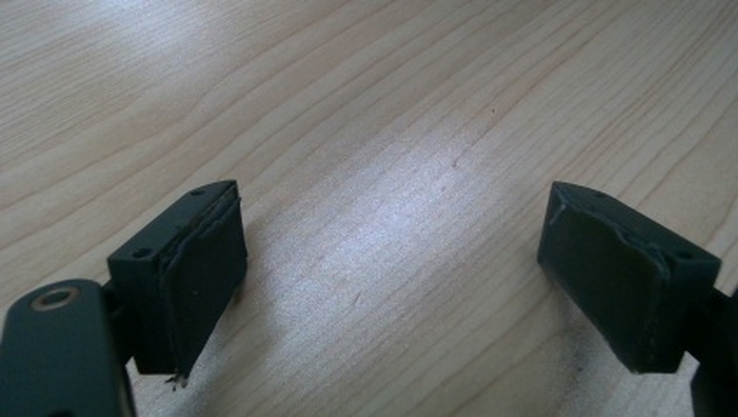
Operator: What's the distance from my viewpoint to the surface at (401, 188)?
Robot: roughly 0.113 m
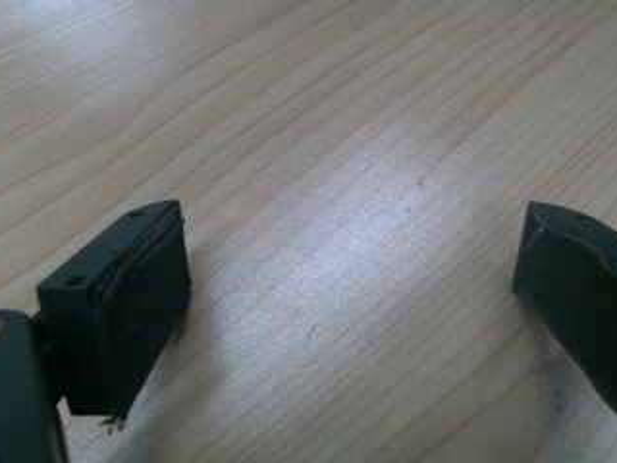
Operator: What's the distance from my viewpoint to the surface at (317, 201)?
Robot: roughly 0.113 m
